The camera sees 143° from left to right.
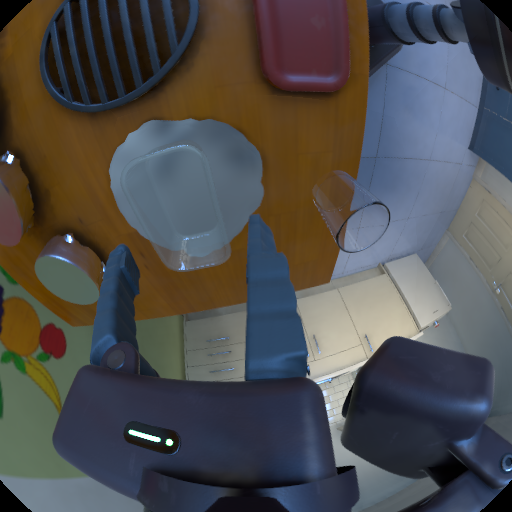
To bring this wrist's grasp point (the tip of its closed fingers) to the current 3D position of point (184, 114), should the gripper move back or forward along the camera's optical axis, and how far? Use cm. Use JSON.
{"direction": "back", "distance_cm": 2.0}

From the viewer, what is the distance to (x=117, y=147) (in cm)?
17.5

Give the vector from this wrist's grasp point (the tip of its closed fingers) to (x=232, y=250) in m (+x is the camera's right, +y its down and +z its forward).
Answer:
(-0.034, 0.013, 0.146)

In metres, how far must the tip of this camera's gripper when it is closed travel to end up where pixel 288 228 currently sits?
0.146

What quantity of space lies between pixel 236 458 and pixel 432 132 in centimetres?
177.8

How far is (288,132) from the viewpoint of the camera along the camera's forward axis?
0.687ft

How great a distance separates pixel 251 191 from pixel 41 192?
321 millimetres

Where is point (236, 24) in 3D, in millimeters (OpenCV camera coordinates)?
(-19, -225, 106)

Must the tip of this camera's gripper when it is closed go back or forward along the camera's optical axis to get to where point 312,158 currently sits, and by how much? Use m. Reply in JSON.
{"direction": "forward", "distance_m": 0.047}

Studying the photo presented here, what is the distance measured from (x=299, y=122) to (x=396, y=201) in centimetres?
158.0

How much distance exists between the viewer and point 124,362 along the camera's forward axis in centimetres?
6.9

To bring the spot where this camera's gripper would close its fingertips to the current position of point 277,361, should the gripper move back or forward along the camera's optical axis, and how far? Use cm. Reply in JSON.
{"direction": "back", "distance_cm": 13.0}

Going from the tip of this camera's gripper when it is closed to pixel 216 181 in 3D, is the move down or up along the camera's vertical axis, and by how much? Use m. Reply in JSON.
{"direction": "up", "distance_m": 0.071}

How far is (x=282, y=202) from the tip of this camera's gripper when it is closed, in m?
0.116

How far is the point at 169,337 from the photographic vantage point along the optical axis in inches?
55.39

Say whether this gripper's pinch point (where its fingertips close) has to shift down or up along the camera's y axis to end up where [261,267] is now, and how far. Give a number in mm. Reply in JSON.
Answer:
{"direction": "down", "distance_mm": 28}

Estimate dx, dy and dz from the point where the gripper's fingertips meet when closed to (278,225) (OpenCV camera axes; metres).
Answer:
(0.040, -0.026, 0.124)

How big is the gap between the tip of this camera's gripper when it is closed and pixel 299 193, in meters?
0.128

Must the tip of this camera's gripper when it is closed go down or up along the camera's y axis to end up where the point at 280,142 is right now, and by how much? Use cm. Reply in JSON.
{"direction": "up", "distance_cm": 11.3}

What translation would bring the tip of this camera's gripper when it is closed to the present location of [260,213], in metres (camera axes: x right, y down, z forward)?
(0.011, -0.040, 0.101)
